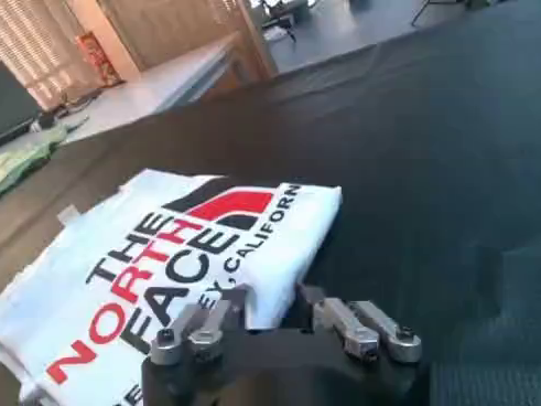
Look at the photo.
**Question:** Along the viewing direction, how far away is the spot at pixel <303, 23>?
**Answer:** Approximately 473.7 cm

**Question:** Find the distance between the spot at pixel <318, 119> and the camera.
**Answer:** Approximately 41.8 cm

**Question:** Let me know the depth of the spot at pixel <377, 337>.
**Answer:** Approximately 13.1 cm

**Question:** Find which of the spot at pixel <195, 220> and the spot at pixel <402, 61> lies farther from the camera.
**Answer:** The spot at pixel <402, 61>

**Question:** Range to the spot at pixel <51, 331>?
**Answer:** Approximately 26.3 cm

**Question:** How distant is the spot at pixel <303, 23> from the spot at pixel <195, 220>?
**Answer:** Approximately 504.3 cm

